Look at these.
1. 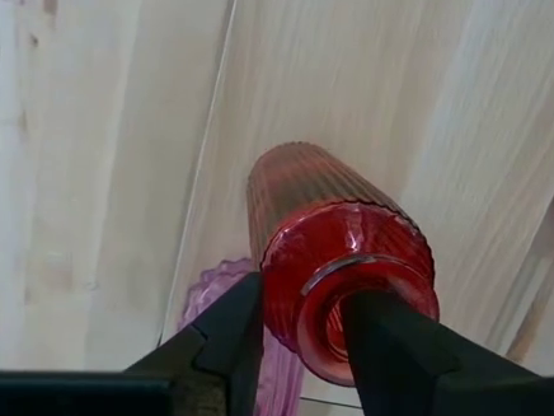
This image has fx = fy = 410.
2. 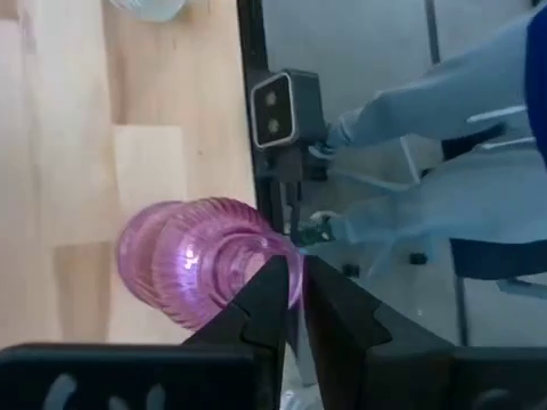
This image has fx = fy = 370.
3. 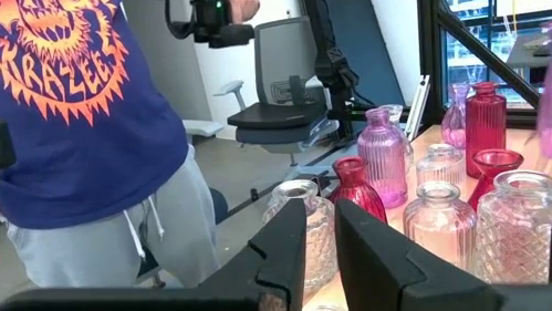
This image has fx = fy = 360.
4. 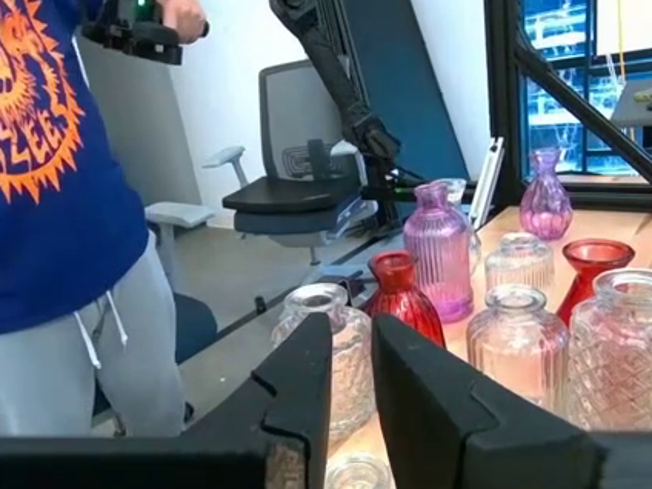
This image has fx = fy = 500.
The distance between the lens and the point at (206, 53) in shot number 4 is 3.319 m.
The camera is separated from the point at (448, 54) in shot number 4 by 3.376 m.
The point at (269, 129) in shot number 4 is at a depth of 2.372 m.
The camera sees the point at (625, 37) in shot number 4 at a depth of 2.905 m.
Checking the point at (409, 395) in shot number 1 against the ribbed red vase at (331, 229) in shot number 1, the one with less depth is the point at (409, 395) in shot number 1.
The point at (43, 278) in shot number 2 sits 0.201 m from the camera.
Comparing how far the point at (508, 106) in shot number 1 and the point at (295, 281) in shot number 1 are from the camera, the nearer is the point at (295, 281) in shot number 1.
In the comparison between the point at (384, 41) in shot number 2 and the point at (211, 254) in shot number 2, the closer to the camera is the point at (211, 254) in shot number 2.
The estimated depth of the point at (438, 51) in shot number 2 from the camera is 1.867 m.
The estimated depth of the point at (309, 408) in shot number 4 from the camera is 0.065 m.
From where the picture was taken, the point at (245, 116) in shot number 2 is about 0.274 m away.
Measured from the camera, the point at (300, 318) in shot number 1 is 0.096 m away.
